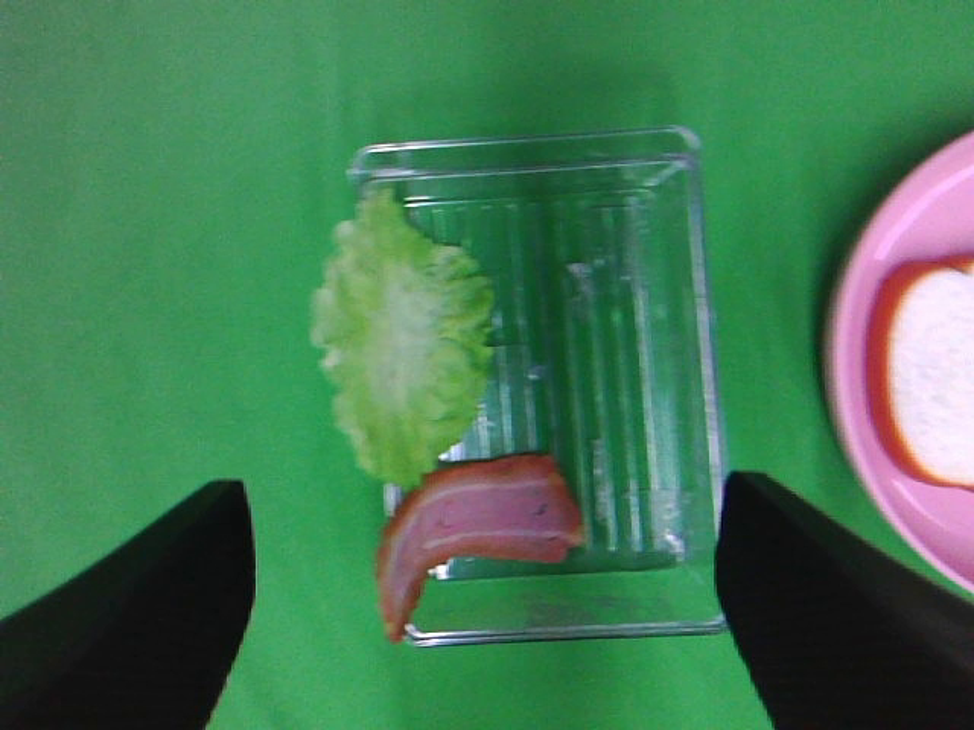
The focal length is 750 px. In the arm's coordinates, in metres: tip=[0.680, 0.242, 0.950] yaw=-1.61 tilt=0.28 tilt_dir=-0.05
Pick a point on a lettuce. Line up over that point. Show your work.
Lettuce: at (404, 303)
Where the gripper would land: (472, 361)
Gap right in the picture ≈ -0.029 m
Gap up in the picture ≈ 0.026 m
Picture right, in the arm's axes = (cos(yaw), sin(yaw)) = (cos(-1.61), sin(-1.61)) = (-0.039, -0.999)
Picture up, in the arm's axes = (-sin(yaw), cos(yaw)) = (0.999, -0.039)
Move = gap right × picture right + gap up × picture up = -0.029 × (-0.039, -0.999) + 0.026 × (0.999, -0.039) = (0.027, 0.028) m
Target = tip + move = (0.680, 0.242) + (0.027, 0.028) = (0.707, 0.270) m
Distance to move = √(0.027² + 0.028²) = 0.039 m
Lined up to begin with (within 0.02 m)? 0.039 ≥ 0.02, so no
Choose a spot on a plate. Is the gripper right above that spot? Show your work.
Plate: at (924, 221)
Where the gripper would land: (472, 361)
Gap right in the picture ≈ 0.194 m
Gap up in the picture ≈ 0.065 m
Picture right, in the arm's axes = (cos(yaw), sin(yaw)) = (cos(-1.61), sin(-1.61)) = (-0.039, -0.999)
Picture up, in the arm's axes = (-sin(yaw), cos(yaw)) = (0.999, -0.039)
Move = gap right × picture right + gap up × picture up = 0.194 × (-0.039, -0.999) + 0.065 × (0.999, -0.039) = (0.057, -0.196) m
Target = tip + move = (0.680, 0.242) + (0.057, -0.196) = (0.737, 0.046) m
Distance to move = √(0.057² + (-0.196)²) = 0.204 m
Lined up (within 0.02 m)? 0.204 ≥ 0.02, so no
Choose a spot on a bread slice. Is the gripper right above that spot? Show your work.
Bread slice: at (921, 323)
Where the gripper would land: (472, 361)
Gap right in the picture ≈ 0.186 m
Gap up in the picture ≈ 0.022 m
Picture right, in the arm's axes = (cos(yaw), sin(yaw)) = (cos(-1.61), sin(-1.61)) = (-0.039, -0.999)
Picture up, in the arm's axes = (-sin(yaw), cos(yaw)) = (0.999, -0.039)
Move = gap right × picture right + gap up × picture up = 0.186 × (-0.039, -0.999) + 0.022 × (0.999, -0.039) = (0.015, -0.187) m
Target = tip + move = (0.680, 0.242) + (0.015, -0.187) = (0.695, 0.055) m
Distance to move = √(0.015² + (-0.187)²) = 0.188 m
Lined up (within 0.02 m)? 0.188 ≥ 0.02, so no
